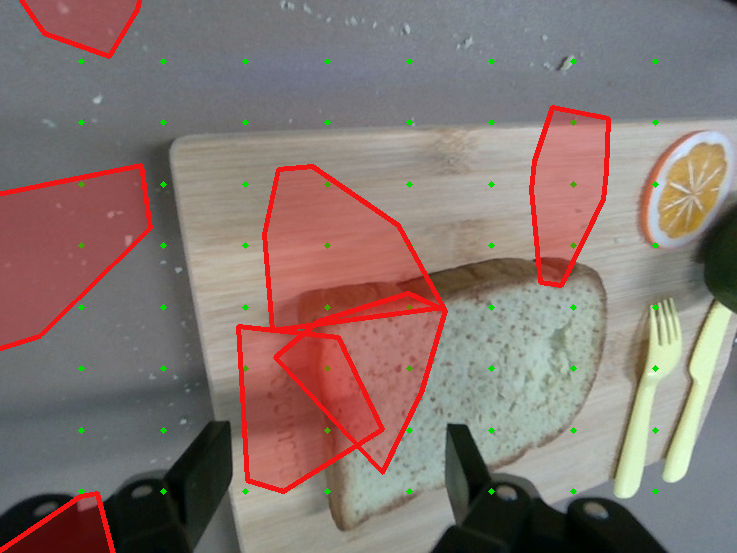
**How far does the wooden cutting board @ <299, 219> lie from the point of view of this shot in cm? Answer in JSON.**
{"answer_cm": 15.7}

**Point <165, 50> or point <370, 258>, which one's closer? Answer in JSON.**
{"answer": "point <165, 50>"}

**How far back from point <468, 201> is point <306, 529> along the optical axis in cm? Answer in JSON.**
{"answer_cm": 3.8}

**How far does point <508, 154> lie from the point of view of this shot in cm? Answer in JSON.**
{"answer_cm": 17.8}

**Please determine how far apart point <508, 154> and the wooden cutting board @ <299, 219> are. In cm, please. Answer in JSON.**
{"answer_cm": 8.8}

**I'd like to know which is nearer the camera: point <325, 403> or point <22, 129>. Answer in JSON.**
{"answer": "point <22, 129>"}

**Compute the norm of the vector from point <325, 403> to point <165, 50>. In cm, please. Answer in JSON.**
{"answer_cm": 13.1}

